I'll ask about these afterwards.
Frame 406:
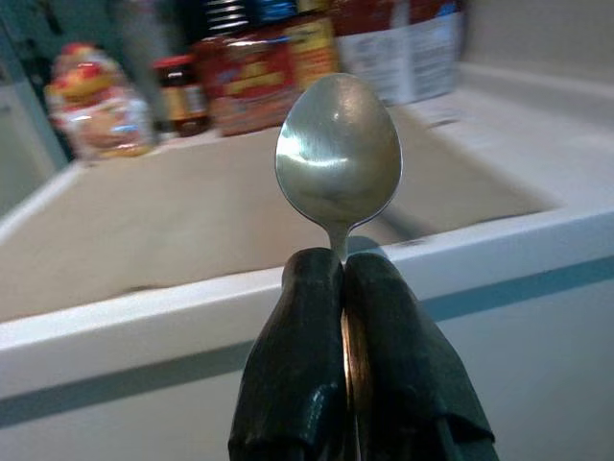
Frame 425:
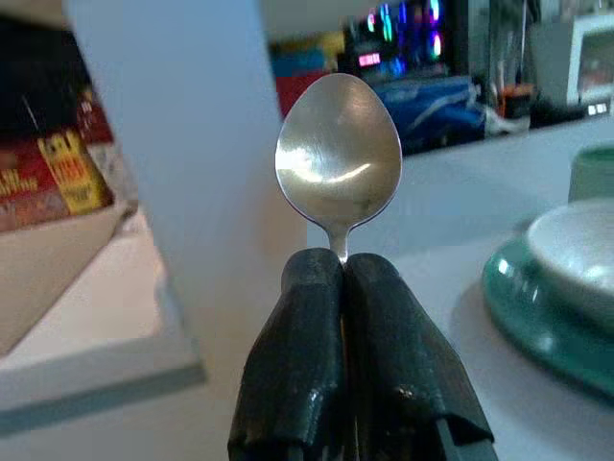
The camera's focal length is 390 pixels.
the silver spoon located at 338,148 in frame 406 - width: 46 mm
